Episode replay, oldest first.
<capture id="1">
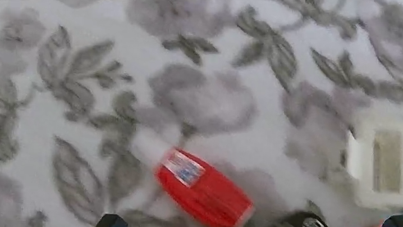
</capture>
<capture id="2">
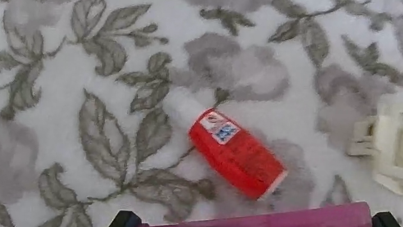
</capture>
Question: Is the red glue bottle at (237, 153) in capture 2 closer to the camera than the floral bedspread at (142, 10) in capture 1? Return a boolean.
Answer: True

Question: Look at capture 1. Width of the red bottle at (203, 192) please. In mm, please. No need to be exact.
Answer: 26

